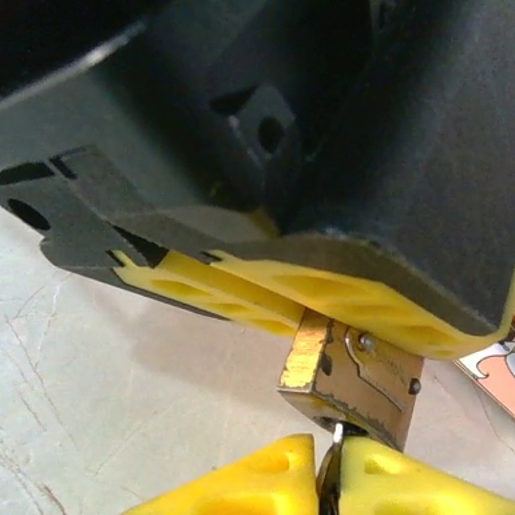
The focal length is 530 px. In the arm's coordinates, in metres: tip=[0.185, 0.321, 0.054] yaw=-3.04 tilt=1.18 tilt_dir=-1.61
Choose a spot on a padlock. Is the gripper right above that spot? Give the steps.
Padlock: pixel (349, 376)
Where the gripper would land: (328, 466)
Error right in the picture ≈ -0.003 m
Error up in the picture ≈ 0.007 m
Picture right, in the arm's axes = (cos(yaw), sin(yaw)) = (cos(-3.04), sin(-3.04)) = (-0.995, -0.101)
Picture up, in the arm's axes = (-sin(yaw), cos(yaw)) = (0.101, -0.995)
Move = error right · picture right + error up · picture up = -0.003 · (-0.995, -0.101) + 0.007 · (0.101, -0.995) = (0.004, -0.007) m
Target = tip + move = (0.185, 0.321) + (0.004, -0.007) = (0.189, 0.314) m
Distance to move = √(0.004² + (-0.007)²) = 0.008 m
Lined up (within 0.02 m)? 0.008 < 0.02, so yes
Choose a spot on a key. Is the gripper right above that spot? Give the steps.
Key: pixel (328, 494)
Where the gripper would land: (328, 466)
Error right in the picture ≈ -0.005 m
Error up in the picture ≈ -0.009 m
Picture right, in the arm's axes = (cos(yaw), sin(yaw)) = (cos(-3.04), sin(-3.04)) = (-0.995, -0.101)
Picture up, in the arm's axes = (-sin(yaw), cos(yaw)) = (0.101, -0.995)
Move = error right · picture right + error up · picture up = -0.005 · (-0.995, -0.101) + (-0.009) · (0.101, -0.995) = (0.004, 0.009) m
Target = tip + move = (0.185, 0.321) + (0.004, 0.009) = (0.189, 0.330) m
Distance to move = √(0.004² + 0.009²) = 0.010 m
Lined up (within 0.02 m)? 0.010 < 0.02, so yes
